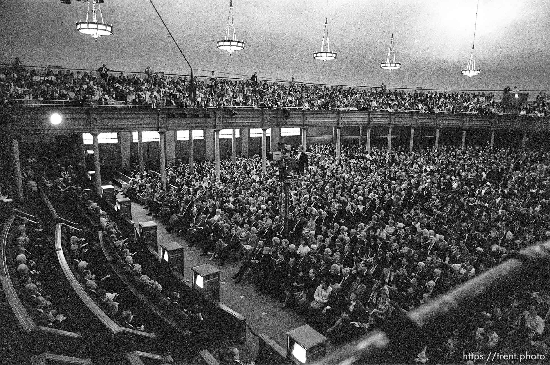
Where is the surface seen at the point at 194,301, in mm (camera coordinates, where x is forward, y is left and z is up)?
(8477, 1905, -2791)

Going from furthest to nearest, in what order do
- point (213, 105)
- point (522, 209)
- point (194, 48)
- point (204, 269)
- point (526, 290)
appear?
point (194, 48) > point (213, 105) > point (522, 209) > point (204, 269) > point (526, 290)

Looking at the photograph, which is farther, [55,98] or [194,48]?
[194,48]

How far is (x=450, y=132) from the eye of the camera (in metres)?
36.0

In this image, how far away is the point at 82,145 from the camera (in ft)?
64.1

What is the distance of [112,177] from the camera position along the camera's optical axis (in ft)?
78.9

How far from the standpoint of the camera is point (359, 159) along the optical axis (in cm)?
2436

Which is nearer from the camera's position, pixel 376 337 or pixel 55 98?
pixel 376 337

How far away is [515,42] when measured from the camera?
30609 mm

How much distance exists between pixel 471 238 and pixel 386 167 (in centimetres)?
1116

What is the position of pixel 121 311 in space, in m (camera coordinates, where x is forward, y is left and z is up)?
(7.62, 3.25, -2.72)

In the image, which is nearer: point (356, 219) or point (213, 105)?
point (356, 219)

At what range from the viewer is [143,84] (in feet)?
66.3

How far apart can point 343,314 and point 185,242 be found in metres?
7.73

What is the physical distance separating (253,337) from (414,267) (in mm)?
4122

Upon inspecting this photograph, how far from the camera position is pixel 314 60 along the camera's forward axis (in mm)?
33375

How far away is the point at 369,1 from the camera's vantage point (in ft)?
94.8

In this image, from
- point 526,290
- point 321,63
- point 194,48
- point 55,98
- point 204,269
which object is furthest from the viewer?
point 321,63

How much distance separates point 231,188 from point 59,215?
6.91 metres

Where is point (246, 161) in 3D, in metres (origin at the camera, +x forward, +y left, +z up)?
(24.47, 1.94, 1.44)

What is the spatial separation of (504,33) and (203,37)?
2508 cm

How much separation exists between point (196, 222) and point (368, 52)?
27.4m

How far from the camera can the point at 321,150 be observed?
93.8 feet
